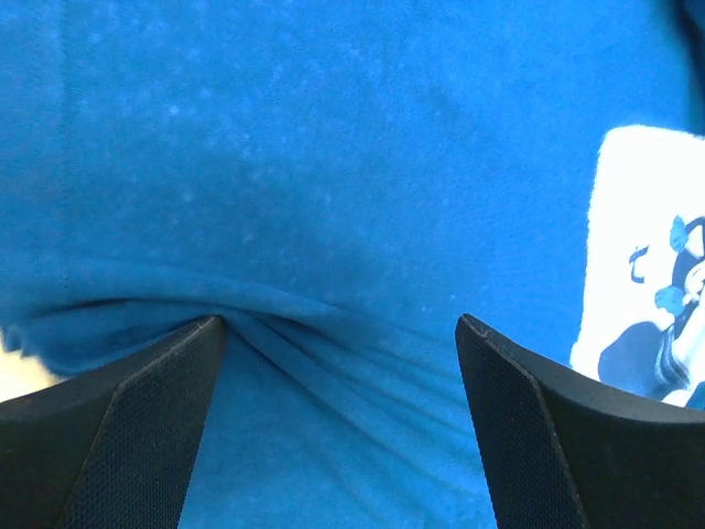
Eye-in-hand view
> How much deeper does the spot at pixel (389,81) sit in the image than the spot at pixel (249,118)? Roughly is fine.
2 cm
> How much deeper does the spot at pixel (563,256) sit in the image than the spot at pixel (447,279)? Roughly is fine.
3 cm
> How much deeper does the spot at pixel (421,149) sit in the image than the spot at pixel (284,117)? Roughly is fine.
3 cm
> For this image, is the spot at pixel (286,390) less than 30 cm away from the camera? Answer yes or no.
yes
